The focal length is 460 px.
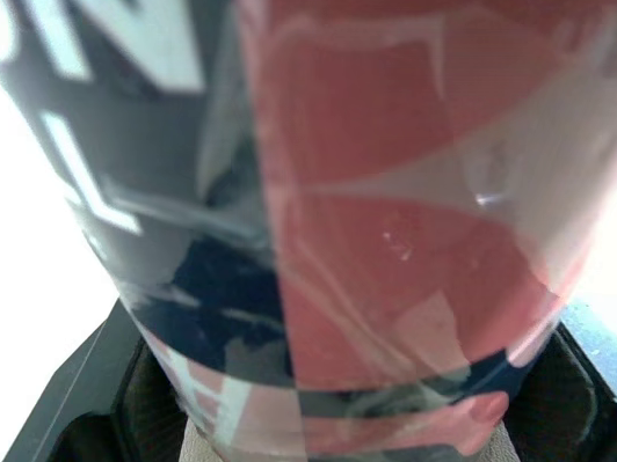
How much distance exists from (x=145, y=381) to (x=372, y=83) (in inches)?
2.09

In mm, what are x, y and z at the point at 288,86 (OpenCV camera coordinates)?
(-2, -11, 34)

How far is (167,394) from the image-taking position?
0.071 m

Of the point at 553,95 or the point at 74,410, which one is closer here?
the point at 553,95

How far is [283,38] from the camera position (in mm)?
32

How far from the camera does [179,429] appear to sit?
0.077 m

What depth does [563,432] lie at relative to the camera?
0.065 metres

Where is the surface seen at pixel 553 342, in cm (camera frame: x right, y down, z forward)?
(3.6, 1.6, 6.6)

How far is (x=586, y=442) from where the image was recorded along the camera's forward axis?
0.062 meters

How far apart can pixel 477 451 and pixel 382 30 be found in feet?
0.216

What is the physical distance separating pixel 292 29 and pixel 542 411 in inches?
2.64

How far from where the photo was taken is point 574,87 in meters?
0.038

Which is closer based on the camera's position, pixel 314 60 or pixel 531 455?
pixel 314 60

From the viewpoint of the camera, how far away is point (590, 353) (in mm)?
62

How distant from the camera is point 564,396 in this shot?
0.065 meters

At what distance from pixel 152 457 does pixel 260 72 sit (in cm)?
5.9

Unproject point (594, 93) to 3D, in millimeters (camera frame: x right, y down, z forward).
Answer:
(25, -12, 39)

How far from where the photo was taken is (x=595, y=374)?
0.060 meters
